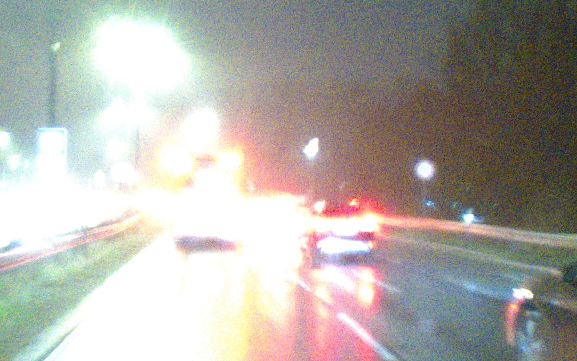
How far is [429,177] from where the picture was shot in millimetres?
33669

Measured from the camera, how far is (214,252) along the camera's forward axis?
87.9ft

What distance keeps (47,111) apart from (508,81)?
79.2ft

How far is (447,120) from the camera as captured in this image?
46.5 meters

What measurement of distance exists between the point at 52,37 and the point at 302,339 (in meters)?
10.7

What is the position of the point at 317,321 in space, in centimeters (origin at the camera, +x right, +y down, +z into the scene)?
(39, 181, 1050)

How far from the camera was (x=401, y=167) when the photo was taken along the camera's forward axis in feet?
111

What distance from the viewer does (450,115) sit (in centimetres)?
4644

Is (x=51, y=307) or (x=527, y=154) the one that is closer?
(x=51, y=307)

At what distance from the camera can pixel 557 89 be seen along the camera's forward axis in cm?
3130

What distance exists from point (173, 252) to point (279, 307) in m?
15.5

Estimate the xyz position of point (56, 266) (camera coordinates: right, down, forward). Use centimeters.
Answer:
(-444, 157, 1460)

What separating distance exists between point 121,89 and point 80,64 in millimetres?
1042

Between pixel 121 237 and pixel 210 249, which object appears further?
pixel 121 237

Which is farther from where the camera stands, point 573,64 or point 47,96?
point 573,64

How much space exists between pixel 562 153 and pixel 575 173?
4.26 ft

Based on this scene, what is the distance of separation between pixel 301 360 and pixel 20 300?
17.7ft

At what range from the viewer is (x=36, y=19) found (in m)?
16.7

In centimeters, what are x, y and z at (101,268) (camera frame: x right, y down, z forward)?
(-431, 192, 1766)

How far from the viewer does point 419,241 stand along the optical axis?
3341cm

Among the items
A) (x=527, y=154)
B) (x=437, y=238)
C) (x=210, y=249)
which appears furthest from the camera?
(x=527, y=154)

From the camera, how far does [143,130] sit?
3278 cm

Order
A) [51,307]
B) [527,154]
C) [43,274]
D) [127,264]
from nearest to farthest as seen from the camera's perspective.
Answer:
[51,307]
[43,274]
[127,264]
[527,154]
